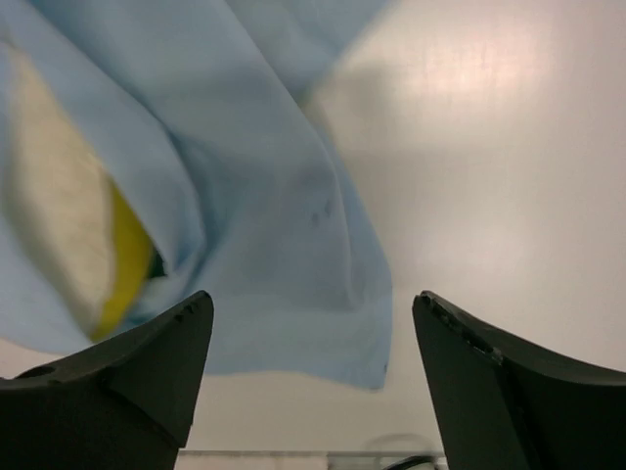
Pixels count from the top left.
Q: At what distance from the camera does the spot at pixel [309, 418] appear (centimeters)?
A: Somewhere near 35.0 centimetres.
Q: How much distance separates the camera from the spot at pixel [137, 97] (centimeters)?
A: 26.0 centimetres from the camera.
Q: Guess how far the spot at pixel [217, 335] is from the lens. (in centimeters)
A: Around 32.9 centimetres.
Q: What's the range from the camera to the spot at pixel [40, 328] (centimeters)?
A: The depth is 33.9 centimetres.
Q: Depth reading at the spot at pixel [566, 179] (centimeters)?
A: I'd estimate 25.5 centimetres.
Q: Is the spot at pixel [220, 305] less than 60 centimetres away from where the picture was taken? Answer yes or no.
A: Yes
